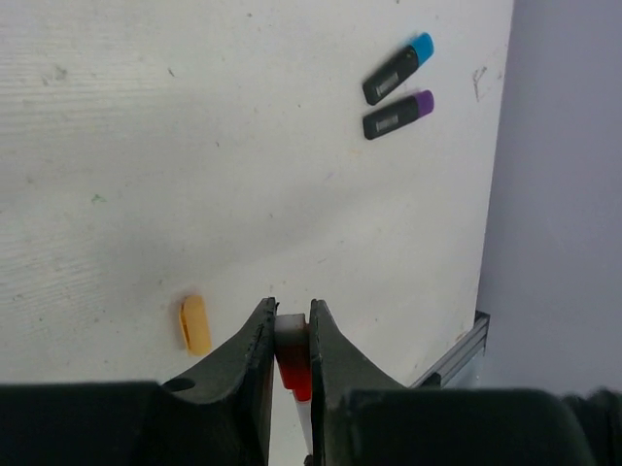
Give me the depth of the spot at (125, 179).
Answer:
Roughly 22.8 cm from the viewpoint.
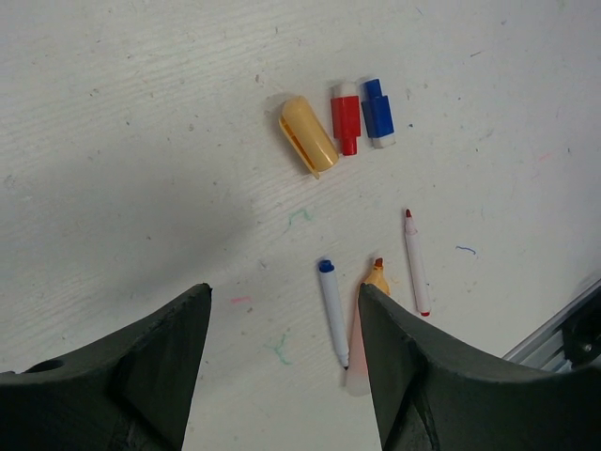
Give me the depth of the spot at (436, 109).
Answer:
Roughly 24.7 cm from the viewpoint.
